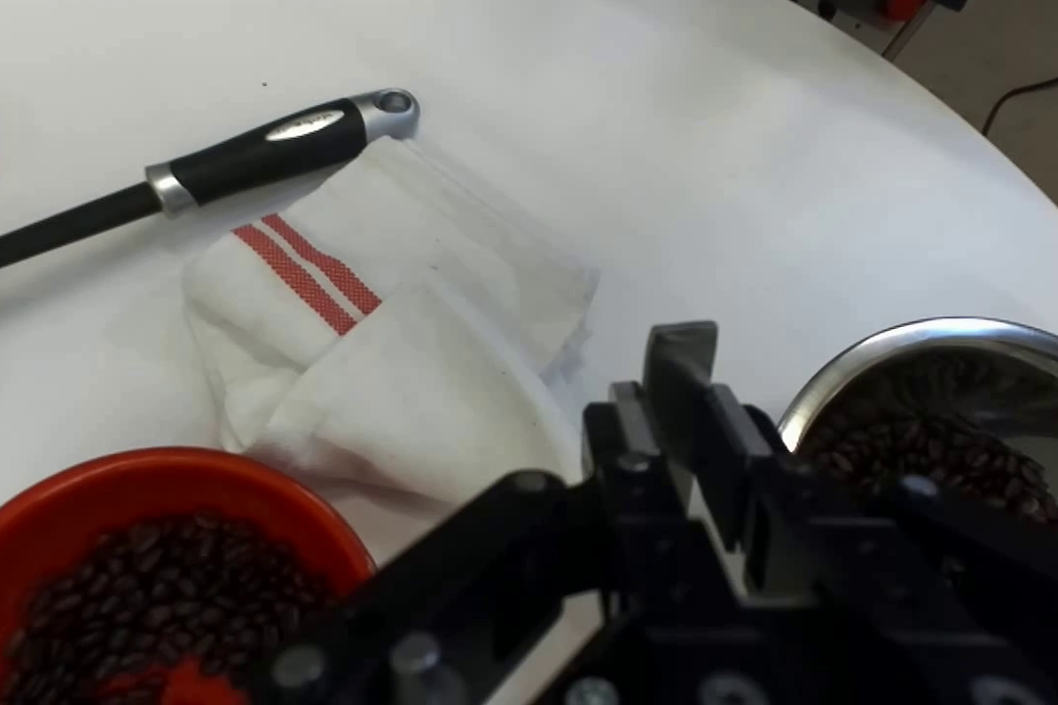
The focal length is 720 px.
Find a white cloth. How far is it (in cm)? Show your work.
Position in the image: (385, 311)
Edges: (185, 298), (571, 335)
Size in the image = √((571 - 185)² + (335 - 298)²) = 388 px
Physical size ≈ 16.3 cm
Distance from the camera = focal length × physical size / size in the image = 720 × 16.3 / 388 = 30.2 cm
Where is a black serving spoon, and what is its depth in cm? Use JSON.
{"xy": [315, 138], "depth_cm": 32.9}
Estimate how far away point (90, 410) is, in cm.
31.0
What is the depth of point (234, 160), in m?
0.317
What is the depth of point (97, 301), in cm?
32.6
